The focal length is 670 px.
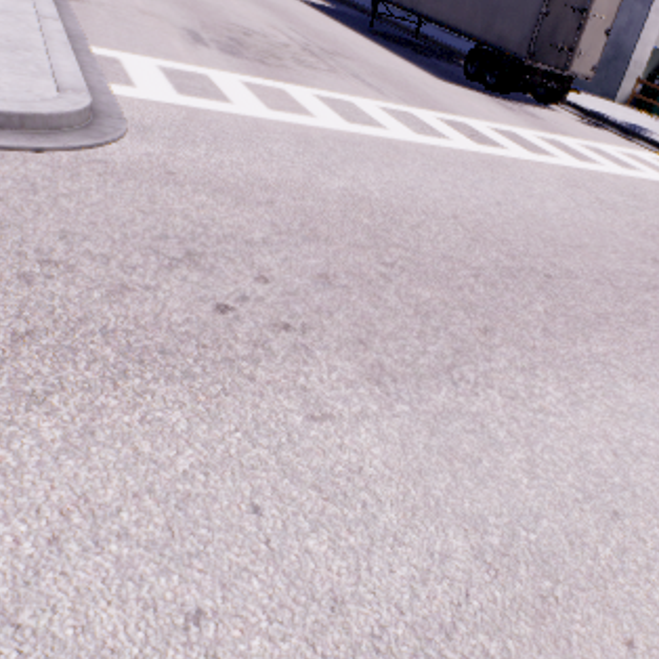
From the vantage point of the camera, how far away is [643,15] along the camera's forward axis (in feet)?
77.8

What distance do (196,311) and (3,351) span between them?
1268 millimetres

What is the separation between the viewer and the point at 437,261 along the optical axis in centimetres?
703

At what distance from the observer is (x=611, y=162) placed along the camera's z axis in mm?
14809

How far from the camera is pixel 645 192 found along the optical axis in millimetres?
12828

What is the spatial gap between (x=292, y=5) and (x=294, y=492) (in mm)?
28061

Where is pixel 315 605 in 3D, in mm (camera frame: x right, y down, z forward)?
(-37, 1242, 3111)

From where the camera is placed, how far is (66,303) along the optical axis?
4896 millimetres

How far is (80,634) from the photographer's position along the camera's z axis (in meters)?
2.84

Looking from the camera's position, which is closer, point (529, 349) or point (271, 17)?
point (529, 349)

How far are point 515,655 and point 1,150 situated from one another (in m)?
6.48

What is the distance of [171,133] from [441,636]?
7.31 meters

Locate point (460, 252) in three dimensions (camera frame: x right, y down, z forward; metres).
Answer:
(1.51, -0.86, 7.40)

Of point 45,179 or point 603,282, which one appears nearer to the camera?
point 45,179

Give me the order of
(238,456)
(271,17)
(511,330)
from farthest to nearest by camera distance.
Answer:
(271,17)
(511,330)
(238,456)

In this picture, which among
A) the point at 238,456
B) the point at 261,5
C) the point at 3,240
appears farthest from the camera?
the point at 261,5

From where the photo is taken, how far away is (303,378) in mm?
4649

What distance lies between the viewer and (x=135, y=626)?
291cm

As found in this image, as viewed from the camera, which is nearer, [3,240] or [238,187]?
[3,240]

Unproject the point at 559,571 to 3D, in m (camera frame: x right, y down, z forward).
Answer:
(1.26, 1.31, 3.51)

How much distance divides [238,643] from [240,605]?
0.60ft

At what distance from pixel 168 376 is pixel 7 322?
1069mm

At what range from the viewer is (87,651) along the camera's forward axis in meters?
2.79
